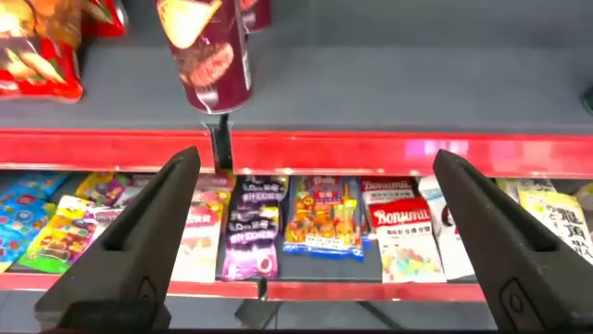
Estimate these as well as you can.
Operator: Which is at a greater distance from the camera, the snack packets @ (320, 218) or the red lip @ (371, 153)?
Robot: the snack packets
